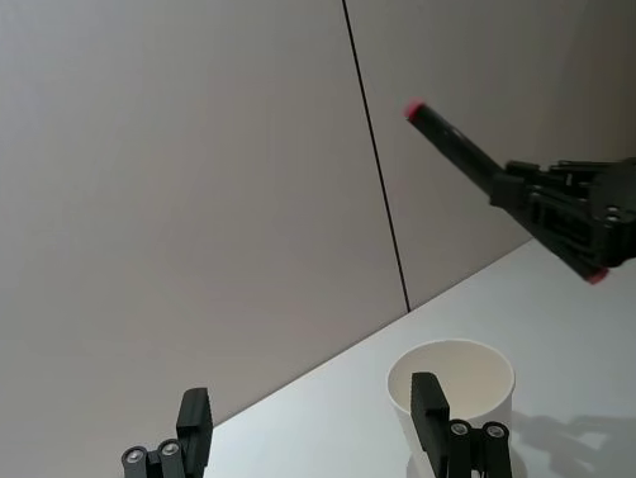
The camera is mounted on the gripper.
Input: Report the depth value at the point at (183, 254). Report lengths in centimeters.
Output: Around 47.6 centimeters
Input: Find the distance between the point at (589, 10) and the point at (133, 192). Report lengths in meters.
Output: Around 0.674 meters
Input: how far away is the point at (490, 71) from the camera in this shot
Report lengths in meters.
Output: Around 0.639 meters
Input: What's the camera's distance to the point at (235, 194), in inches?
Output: Around 19.4 inches
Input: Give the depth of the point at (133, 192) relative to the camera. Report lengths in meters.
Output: Around 0.440 meters
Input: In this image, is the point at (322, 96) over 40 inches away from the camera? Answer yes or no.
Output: No
